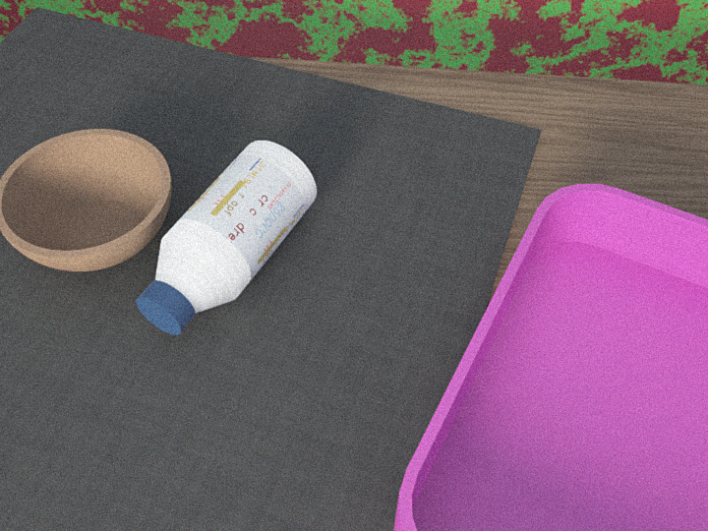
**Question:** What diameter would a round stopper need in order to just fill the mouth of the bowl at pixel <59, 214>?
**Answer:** About 9.3 cm

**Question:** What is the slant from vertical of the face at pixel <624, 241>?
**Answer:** About 0 deg

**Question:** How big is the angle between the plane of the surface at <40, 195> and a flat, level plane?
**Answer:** About 56 deg

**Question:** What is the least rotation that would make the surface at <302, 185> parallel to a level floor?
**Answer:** About 62 deg

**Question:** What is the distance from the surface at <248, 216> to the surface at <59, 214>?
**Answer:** About 13.8 cm

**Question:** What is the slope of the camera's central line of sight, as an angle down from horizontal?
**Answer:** About 53 deg

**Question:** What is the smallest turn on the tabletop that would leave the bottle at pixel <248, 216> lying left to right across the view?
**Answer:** About 61 deg

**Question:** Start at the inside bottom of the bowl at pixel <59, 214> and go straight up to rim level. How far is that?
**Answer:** About 3.8 cm

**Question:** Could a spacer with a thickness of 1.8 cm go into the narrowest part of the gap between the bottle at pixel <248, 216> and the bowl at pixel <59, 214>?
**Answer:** No

